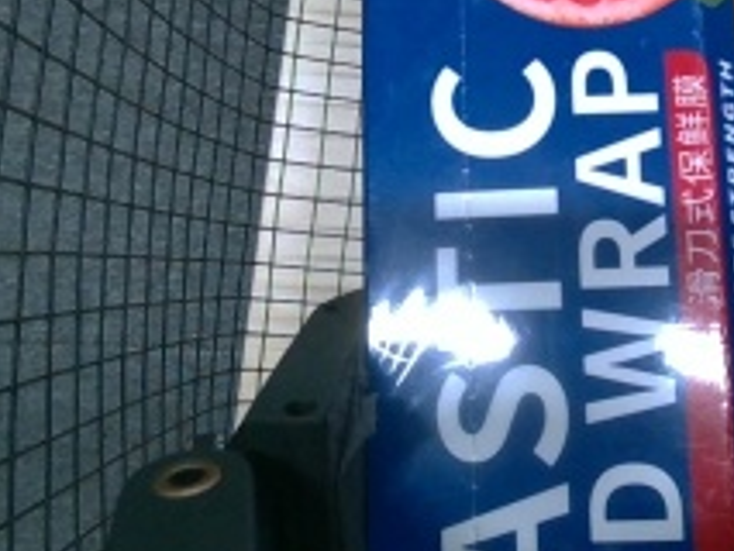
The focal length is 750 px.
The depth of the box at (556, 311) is 8.2 cm.
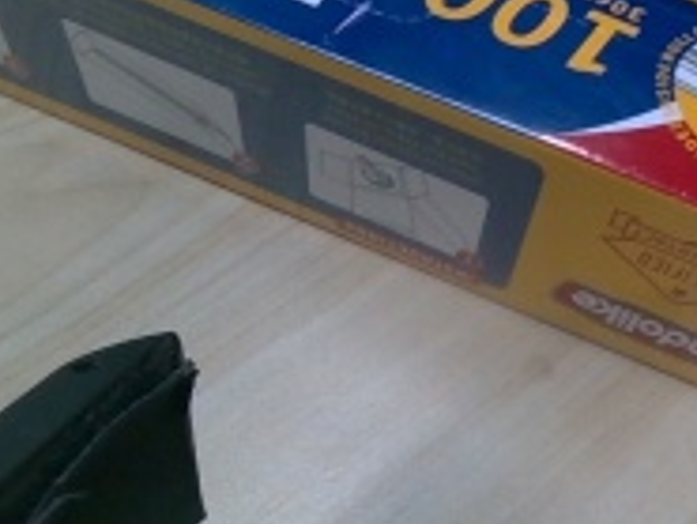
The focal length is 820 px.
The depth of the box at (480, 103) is 13.4 cm.
